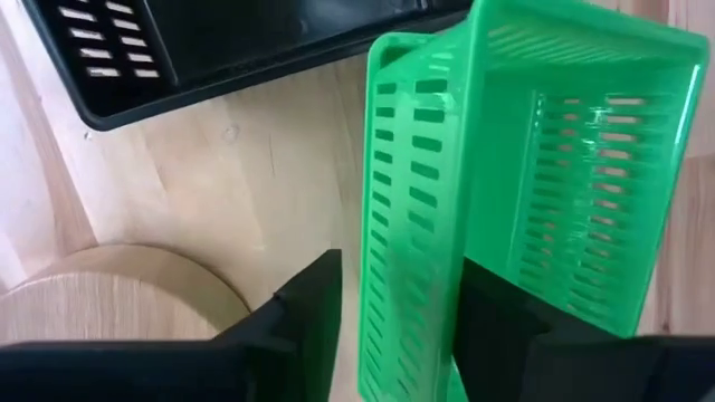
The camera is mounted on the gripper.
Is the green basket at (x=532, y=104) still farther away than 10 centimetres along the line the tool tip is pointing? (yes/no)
no
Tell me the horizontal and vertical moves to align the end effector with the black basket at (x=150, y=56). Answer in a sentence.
I'd say 10.8 centimetres left and 6.3 centimetres up.
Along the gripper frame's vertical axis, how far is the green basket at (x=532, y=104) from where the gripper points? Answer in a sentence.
Shift 4.2 centimetres up to line up.
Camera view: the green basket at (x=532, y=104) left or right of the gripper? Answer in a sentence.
For the green basket at (x=532, y=104), it's right.
